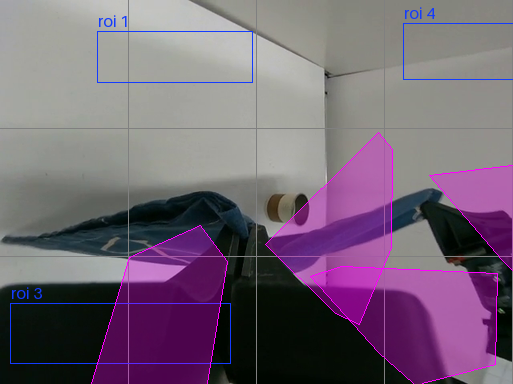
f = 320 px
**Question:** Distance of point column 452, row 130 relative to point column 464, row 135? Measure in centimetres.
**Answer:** Roughly 3.4cm.

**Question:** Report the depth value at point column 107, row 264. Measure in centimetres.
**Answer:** Roughly 46.2cm.

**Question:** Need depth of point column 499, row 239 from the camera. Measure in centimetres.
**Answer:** Roughly 43.0cm.

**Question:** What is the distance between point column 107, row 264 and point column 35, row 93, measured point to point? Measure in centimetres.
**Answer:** Roughly 24.6cm.

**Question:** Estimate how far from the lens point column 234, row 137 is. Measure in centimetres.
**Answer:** Roughly 66.5cm.

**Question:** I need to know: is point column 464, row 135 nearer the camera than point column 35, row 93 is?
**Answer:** Nope.

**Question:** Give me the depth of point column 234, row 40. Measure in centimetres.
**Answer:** Roughly 65.5cm.

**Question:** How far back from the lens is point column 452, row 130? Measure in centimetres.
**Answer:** Roughly 83.7cm.

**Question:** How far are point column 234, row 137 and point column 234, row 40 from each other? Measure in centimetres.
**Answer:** Roughly 20.4cm.

